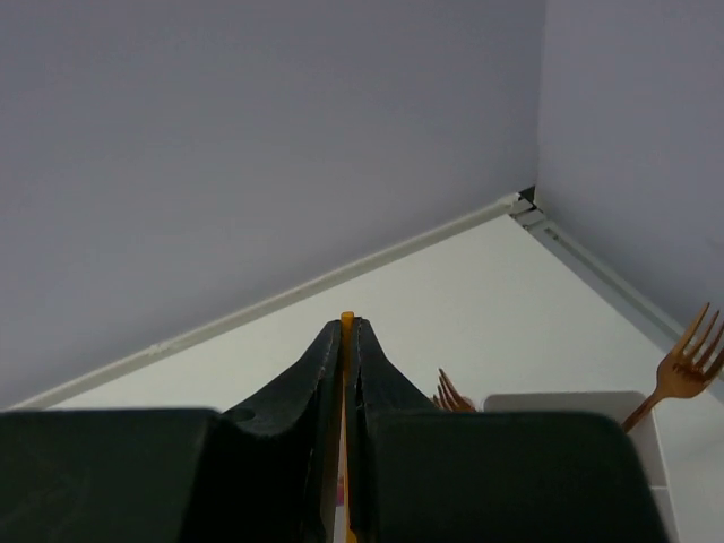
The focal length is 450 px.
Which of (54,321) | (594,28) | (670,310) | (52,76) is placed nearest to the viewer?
(52,76)

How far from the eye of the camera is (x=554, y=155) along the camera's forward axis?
1.856ft

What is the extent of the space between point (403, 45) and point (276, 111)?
149 mm

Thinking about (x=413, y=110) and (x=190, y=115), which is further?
(x=413, y=110)

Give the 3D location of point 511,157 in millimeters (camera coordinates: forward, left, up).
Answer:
(599, -199, 157)

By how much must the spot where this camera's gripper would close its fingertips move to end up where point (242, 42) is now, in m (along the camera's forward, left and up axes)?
(0.263, 0.108, 0.235)

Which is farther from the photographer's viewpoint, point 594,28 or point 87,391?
point 87,391

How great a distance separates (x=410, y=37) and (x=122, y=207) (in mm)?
350

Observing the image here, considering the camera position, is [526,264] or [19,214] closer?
[19,214]

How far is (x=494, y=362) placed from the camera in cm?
44.4

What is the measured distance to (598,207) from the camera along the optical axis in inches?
20.62

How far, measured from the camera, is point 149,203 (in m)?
0.48

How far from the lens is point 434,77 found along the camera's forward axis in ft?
1.63

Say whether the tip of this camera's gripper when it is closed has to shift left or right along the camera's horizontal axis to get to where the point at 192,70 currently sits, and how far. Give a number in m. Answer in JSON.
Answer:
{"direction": "left", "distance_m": 0.154}

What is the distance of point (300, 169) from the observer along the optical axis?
0.51 meters

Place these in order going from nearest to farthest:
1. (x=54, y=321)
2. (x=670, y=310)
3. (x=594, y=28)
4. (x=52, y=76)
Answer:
(x=52, y=76)
(x=594, y=28)
(x=670, y=310)
(x=54, y=321)

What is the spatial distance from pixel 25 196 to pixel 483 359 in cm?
47.8

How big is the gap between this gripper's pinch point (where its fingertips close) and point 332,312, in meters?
0.40

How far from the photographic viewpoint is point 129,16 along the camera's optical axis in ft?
1.22

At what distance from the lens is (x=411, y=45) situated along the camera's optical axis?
18.35 inches

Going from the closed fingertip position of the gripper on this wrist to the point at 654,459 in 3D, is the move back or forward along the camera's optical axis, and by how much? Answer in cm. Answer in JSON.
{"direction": "forward", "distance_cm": 9.4}

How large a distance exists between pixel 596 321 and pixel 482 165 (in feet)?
0.83

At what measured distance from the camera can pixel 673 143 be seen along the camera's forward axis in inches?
15.48

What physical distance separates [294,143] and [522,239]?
0.990ft

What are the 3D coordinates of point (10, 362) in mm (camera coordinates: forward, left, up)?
(536, 429, -106)

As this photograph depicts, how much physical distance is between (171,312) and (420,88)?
16.07 inches

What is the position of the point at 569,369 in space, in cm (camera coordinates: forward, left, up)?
(41.9, -19.4, -8.9)
